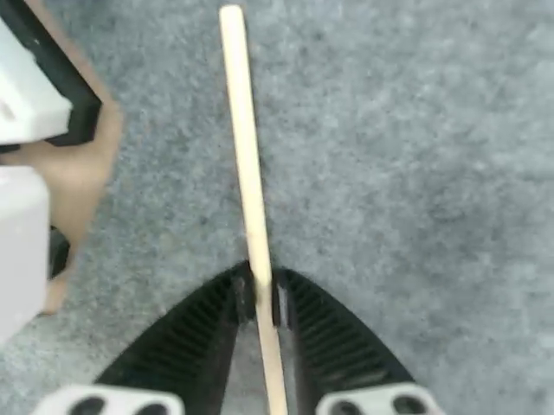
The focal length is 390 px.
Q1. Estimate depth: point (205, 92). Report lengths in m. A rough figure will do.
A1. 0.12 metres.

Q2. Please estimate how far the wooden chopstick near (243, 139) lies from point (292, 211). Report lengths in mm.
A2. 29 millimetres.

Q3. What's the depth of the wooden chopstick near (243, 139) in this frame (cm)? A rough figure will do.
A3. 12 centimetres.

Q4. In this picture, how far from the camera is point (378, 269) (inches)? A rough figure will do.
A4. 5 inches.

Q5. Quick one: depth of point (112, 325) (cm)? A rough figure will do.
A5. 16 centimetres.

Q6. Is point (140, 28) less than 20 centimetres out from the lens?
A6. Yes.

